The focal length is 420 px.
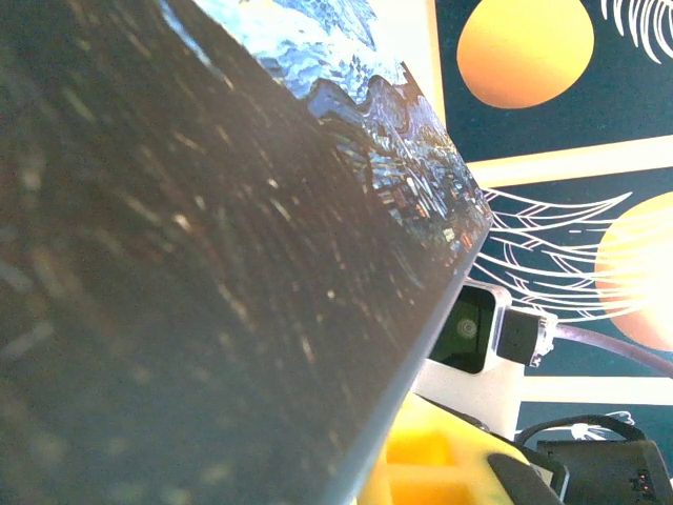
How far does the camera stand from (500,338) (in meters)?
0.196

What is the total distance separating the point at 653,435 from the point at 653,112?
0.480m

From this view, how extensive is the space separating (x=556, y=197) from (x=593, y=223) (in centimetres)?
6.4

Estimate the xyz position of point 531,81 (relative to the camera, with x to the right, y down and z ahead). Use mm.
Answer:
(285, -251, 597)

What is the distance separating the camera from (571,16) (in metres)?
0.569

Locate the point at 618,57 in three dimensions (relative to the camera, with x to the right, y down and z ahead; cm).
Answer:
(38.8, -26.9, 56.1)

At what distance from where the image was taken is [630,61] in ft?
1.830

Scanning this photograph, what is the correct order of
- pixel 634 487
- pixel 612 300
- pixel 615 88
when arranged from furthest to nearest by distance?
1. pixel 612 300
2. pixel 615 88
3. pixel 634 487

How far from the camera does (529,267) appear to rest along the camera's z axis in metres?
0.640

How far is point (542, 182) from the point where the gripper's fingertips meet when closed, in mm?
622

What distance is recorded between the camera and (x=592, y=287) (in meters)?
0.619

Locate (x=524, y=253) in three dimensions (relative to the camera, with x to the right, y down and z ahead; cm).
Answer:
(29.3, -0.3, 63.9)

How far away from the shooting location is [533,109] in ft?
1.978

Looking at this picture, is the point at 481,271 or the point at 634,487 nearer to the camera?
the point at 634,487

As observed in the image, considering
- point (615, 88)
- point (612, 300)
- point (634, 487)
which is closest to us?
point (634, 487)

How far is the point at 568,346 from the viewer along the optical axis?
2.109 ft

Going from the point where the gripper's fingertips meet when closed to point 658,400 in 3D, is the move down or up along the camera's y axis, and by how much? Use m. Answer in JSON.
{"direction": "down", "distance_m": 0.185}

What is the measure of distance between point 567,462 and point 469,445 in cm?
20.6

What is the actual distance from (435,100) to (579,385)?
1.641 feet

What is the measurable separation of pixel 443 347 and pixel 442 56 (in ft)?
1.830

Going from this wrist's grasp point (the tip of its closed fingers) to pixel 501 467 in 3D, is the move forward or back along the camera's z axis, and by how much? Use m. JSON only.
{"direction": "back", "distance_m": 0.034}

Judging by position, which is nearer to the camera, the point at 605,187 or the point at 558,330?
the point at 558,330

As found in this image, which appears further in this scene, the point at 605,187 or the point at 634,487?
the point at 605,187

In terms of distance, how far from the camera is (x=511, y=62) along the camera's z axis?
60.1 centimetres

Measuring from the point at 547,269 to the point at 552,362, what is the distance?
5.91 inches

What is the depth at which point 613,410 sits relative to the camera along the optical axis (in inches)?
25.27

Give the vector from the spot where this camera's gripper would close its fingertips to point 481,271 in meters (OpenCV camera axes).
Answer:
(0.233, -0.007, 0.569)
